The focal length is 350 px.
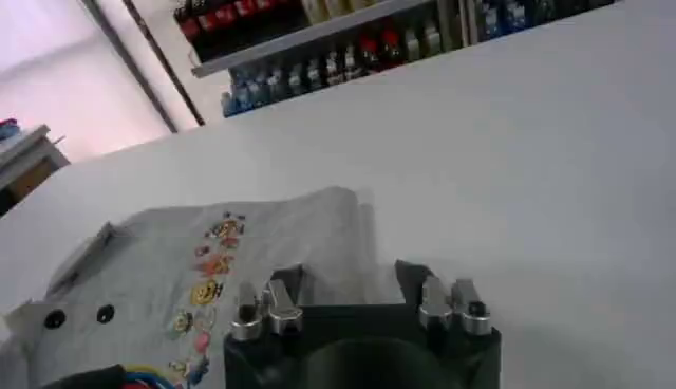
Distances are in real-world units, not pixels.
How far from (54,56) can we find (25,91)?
35.2cm

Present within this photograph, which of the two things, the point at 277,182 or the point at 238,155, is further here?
the point at 238,155

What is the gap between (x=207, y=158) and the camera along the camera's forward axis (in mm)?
459

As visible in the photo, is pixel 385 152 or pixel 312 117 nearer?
pixel 385 152

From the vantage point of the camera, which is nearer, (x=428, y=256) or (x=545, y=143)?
(x=428, y=256)

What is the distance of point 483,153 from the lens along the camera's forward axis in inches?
11.52

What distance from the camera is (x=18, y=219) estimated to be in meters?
0.516

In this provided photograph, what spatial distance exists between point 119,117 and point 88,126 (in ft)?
0.793

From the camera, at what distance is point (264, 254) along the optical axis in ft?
0.876

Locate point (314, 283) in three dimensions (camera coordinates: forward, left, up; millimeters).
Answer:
(229, 18, -54)

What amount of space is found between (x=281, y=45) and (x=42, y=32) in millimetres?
1570

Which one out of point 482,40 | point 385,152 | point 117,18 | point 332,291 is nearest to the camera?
point 332,291

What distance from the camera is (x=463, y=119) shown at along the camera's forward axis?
338mm

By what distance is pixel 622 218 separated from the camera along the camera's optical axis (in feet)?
0.683

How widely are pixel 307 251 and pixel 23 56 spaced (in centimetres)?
253.8

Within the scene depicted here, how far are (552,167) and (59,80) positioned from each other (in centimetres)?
257.8

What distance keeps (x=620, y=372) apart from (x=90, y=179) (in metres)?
0.658

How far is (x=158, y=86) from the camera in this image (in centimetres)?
197.1

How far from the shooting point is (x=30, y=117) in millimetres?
2146

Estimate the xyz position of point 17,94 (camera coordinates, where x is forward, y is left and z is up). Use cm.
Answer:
(205.8, 192.9, 63.0)

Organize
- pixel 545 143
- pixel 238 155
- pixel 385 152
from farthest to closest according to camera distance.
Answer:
pixel 238 155
pixel 385 152
pixel 545 143

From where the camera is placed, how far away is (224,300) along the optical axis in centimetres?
24.5

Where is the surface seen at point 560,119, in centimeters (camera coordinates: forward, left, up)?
(29.4, -18.5, 6.9)
